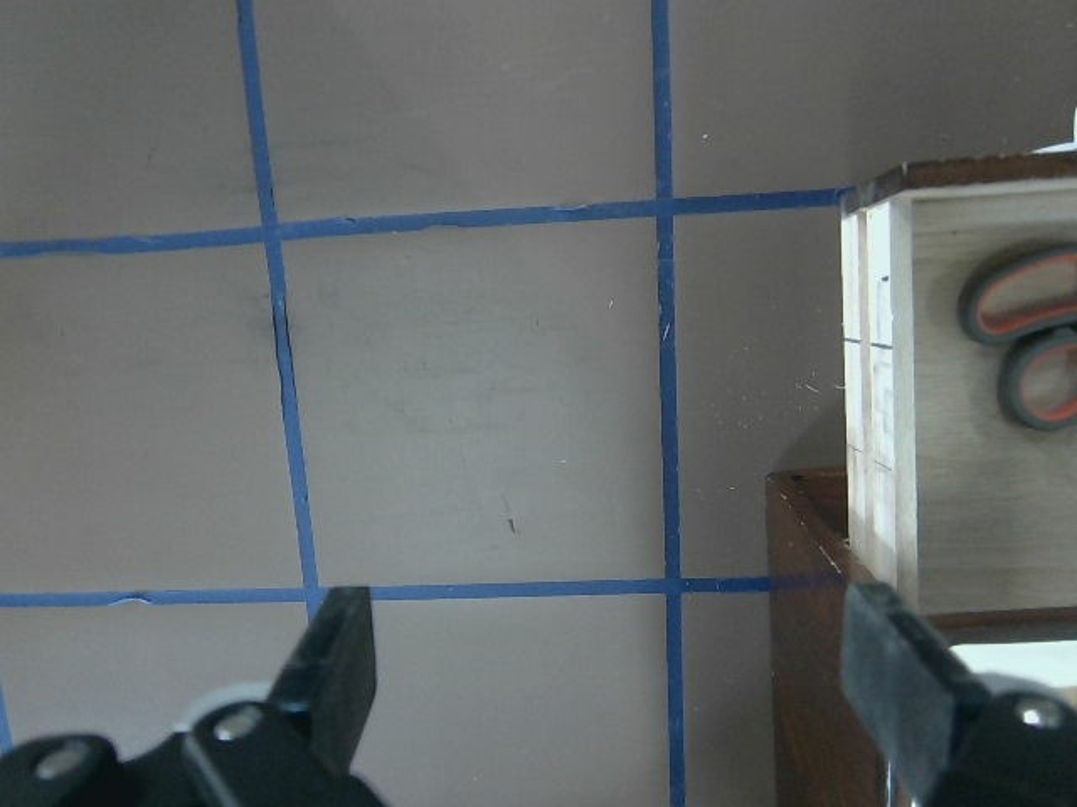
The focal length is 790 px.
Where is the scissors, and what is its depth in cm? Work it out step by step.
Position in the image: (1018, 303)
Edges: (1017, 259), (1017, 419)
Size in the image = 419 - 259 = 160 px
Real size ≈ 6.9 cm
Depth = focal length · real size / size in the image = 790 · 6.9 / 160 = 34.1 cm
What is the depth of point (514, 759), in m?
0.53
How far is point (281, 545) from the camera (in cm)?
51.5
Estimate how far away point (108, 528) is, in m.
0.52
